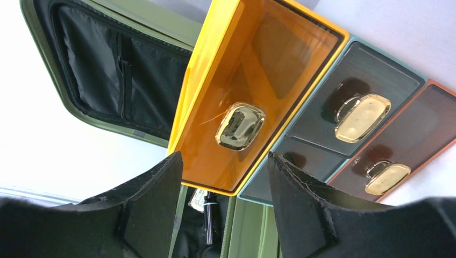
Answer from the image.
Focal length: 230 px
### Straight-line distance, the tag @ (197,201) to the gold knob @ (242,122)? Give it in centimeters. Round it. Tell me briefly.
The distance separating the tag @ (197,201) and the gold knob @ (242,122) is roughly 55 centimeters.

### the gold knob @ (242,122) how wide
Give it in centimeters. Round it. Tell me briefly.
For the gold knob @ (242,122), the width is 3 centimeters.

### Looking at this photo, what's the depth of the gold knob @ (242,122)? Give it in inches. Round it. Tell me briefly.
The gold knob @ (242,122) lies at roughly 6 inches from the camera.

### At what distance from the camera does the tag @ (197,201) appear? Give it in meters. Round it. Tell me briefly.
The estimated depth of the tag @ (197,201) from the camera is 0.65 meters.

